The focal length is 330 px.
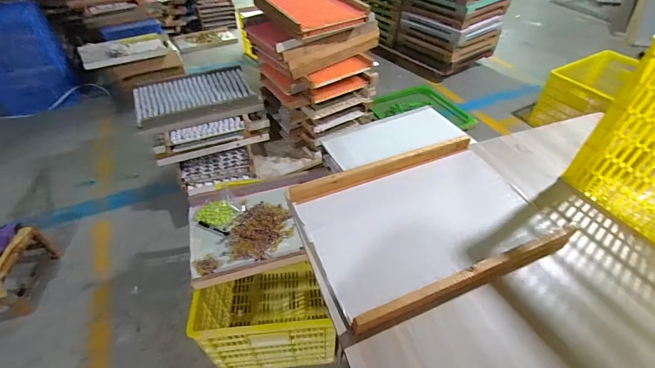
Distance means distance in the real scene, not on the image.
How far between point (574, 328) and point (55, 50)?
9.815 ft

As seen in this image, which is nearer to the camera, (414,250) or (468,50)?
(414,250)

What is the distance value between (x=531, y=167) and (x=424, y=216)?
384mm

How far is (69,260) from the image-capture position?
4.768 ft

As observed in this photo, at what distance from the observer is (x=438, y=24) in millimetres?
2211

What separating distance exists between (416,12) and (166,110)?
71.79 inches

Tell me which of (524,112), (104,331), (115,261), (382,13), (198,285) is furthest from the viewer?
(382,13)

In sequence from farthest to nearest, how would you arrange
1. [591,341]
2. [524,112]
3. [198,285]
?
[524,112] > [198,285] > [591,341]

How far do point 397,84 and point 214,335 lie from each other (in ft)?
6.649

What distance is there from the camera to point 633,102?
70.6 centimetres

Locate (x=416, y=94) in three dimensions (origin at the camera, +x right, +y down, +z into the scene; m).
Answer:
(0.622, -0.625, 2.298)

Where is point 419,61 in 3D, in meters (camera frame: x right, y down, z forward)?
(0.700, -0.934, 2.507)

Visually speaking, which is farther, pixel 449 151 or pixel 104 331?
pixel 104 331

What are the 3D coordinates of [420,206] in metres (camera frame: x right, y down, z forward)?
(0.239, 0.057, 0.847)

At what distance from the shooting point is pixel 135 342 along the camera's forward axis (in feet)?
3.886

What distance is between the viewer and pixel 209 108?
4.922ft

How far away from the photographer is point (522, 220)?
2.707 ft

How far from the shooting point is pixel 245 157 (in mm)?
1698

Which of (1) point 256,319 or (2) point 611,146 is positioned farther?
(1) point 256,319

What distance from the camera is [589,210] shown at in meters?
0.840

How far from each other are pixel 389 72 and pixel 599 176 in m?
1.735

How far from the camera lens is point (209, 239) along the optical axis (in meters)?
1.157

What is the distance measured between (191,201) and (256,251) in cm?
34.3
